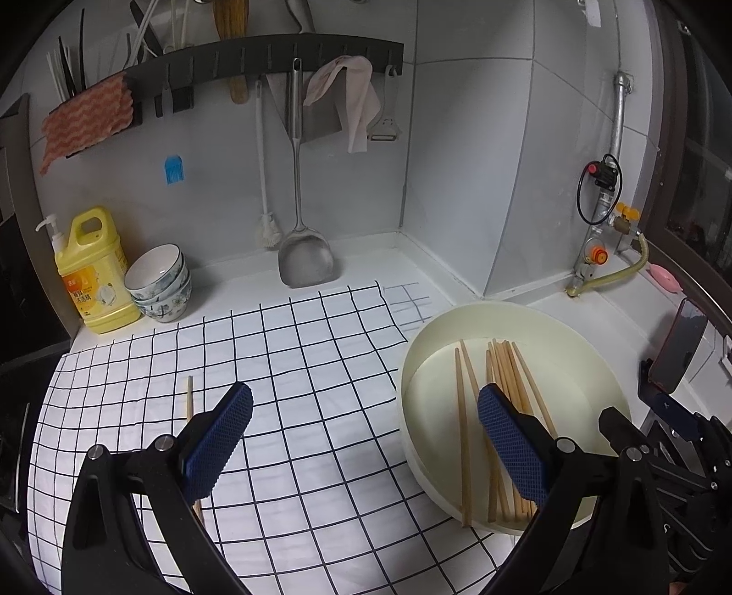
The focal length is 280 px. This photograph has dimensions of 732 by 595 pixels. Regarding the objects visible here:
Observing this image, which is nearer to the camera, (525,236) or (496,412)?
(496,412)

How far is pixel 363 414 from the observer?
0.298 m

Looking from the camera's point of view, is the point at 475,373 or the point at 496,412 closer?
the point at 496,412

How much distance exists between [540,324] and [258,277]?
483 millimetres

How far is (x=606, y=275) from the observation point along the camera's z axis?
1.331 ft

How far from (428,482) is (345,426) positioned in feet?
0.436

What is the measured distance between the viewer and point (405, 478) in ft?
0.775

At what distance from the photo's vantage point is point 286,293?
471mm

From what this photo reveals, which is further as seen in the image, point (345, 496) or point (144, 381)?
point (144, 381)

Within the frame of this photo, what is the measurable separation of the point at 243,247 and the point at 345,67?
35.8 cm

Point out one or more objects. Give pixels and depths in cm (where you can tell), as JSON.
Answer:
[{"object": "wall rack", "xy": [274, 58]}, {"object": "yellow detergent bottle", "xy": [97, 274]}, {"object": "cloth", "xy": [297, 366], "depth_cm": 34.6}, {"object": "chopsticks", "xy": [514, 380], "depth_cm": 30.1}, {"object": "metal spatula", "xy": [302, 228], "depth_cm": 45.2}]

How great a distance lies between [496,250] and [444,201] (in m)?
0.138

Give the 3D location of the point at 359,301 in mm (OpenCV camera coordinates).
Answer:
(-10, 6, 436)

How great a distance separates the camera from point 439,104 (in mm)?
383

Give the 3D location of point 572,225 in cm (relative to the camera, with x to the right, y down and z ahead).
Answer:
(38.8, -13.9, 41.1)

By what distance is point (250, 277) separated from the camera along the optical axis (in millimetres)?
503

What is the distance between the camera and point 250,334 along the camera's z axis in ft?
1.239

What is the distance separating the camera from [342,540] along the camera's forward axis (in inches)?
7.16
